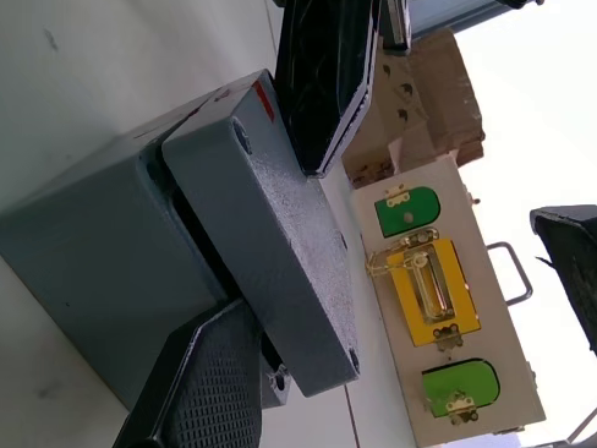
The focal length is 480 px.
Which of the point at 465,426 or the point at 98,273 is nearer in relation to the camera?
the point at 98,273

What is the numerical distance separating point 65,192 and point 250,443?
58 mm

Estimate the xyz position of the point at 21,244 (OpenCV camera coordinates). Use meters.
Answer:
(-0.055, 0.004, 0.098)

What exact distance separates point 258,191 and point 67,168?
60mm

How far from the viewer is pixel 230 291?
10.1 centimetres

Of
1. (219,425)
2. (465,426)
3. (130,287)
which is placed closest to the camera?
(219,425)

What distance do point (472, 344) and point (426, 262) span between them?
0.09m

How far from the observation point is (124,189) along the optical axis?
0.302 feet

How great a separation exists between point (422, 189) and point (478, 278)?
10.4 centimetres

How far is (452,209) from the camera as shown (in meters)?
0.47

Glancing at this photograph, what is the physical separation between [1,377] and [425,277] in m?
0.42

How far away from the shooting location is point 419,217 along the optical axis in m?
0.48

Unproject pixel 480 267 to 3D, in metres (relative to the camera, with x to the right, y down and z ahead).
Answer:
(0.176, 0.042, 0.454)

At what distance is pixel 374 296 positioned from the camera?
472 millimetres

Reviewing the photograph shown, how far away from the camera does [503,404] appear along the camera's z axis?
436 mm

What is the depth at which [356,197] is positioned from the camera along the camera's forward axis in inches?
20.32

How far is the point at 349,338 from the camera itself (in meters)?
0.11

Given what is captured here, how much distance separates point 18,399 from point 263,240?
0.179 ft

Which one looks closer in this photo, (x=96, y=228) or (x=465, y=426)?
(x=96, y=228)

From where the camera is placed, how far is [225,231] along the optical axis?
97 mm

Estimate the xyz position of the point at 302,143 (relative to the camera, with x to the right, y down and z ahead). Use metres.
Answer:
(0.001, -0.023, 0.137)

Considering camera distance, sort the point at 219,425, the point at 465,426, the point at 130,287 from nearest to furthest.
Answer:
the point at 219,425 < the point at 130,287 < the point at 465,426

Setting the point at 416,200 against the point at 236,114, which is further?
the point at 416,200
